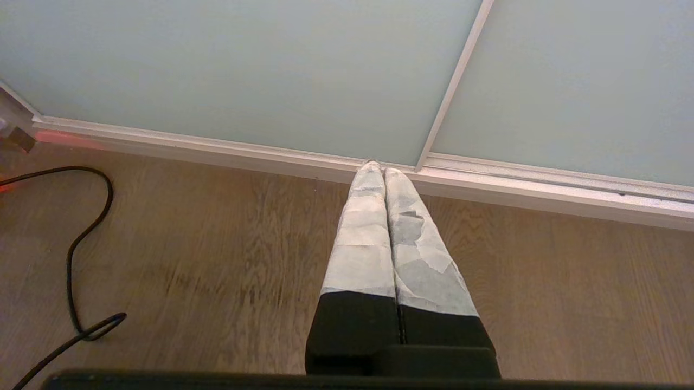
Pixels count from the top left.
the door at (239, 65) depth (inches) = 22
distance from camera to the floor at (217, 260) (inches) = 29
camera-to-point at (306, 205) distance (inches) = 31
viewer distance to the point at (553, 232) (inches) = 31
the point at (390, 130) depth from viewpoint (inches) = 26
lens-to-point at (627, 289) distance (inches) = 29
